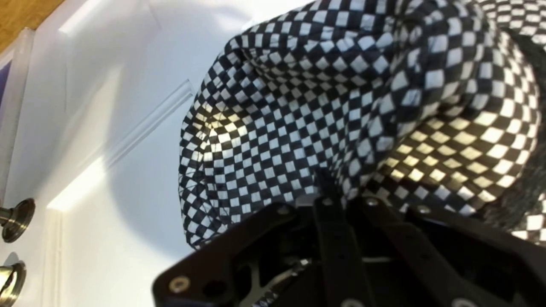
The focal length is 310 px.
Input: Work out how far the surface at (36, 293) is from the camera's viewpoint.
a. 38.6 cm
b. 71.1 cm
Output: a
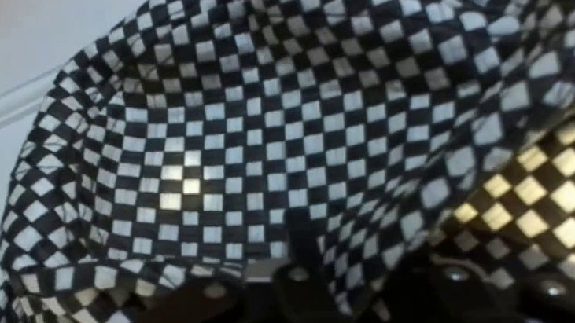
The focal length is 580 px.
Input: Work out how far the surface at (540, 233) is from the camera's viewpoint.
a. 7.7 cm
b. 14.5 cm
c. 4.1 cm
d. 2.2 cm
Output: b
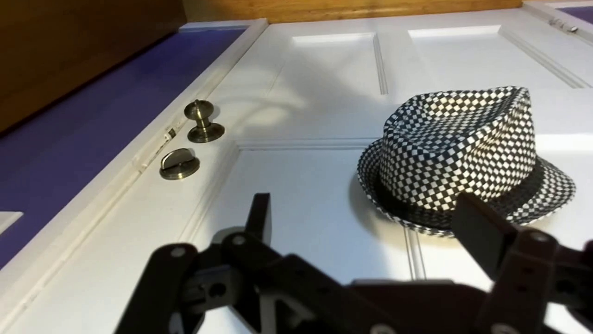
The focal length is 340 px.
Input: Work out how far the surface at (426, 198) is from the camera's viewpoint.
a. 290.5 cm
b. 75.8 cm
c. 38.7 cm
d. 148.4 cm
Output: c
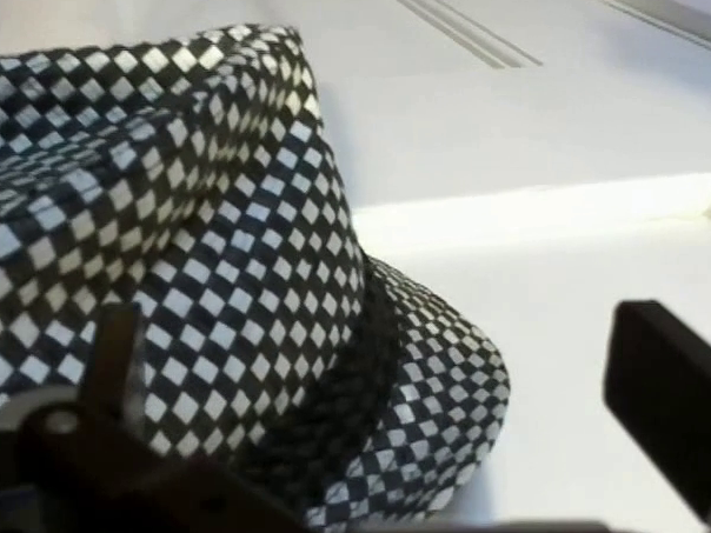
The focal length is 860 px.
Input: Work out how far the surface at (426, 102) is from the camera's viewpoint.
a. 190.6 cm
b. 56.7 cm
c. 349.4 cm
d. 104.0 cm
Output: b
